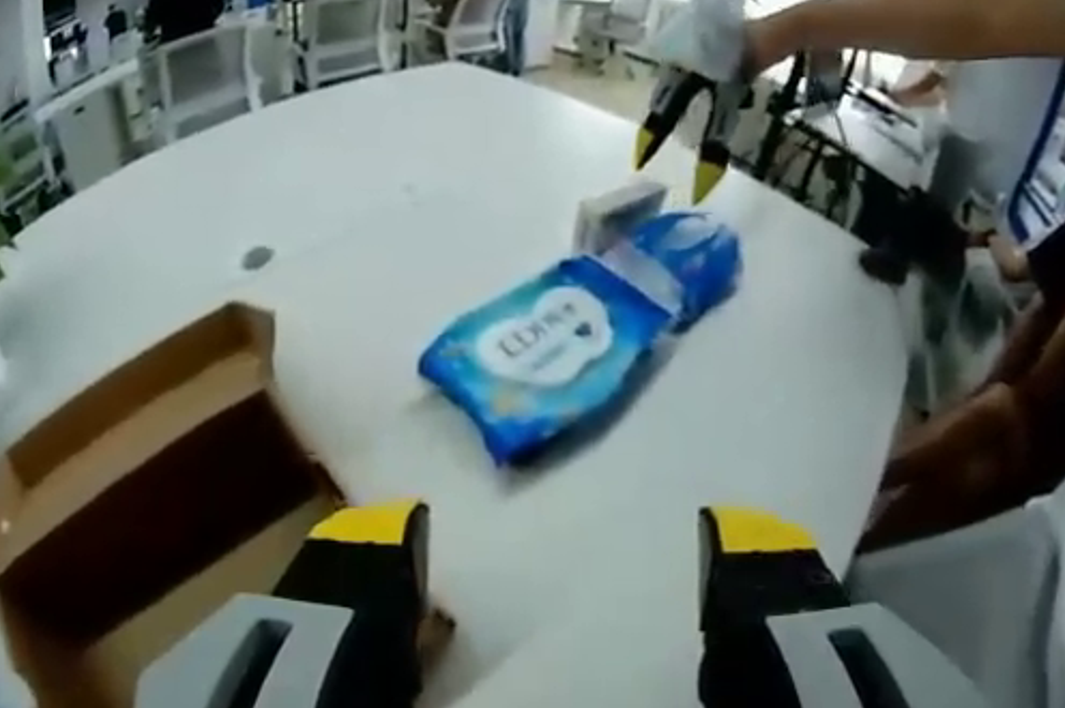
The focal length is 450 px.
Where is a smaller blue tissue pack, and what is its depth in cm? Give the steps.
Position in the image: (696, 247)
Opposite edges: (668, 212), (718, 302)
Span in pixels = √((718 − 668)² + (302 − 212)²) = 103 px
Actual span ≈ 10.7 cm
Depth = focal length × actual span ÷ span in pixels = 450 × 10.7 ÷ 103 = 46.7 cm
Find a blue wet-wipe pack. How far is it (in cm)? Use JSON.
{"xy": [537, 361], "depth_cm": 31.4}
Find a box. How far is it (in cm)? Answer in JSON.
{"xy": [209, 507], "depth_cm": 19.3}
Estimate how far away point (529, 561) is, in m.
0.24
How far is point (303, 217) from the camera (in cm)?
48.2
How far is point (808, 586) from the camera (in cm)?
6.2
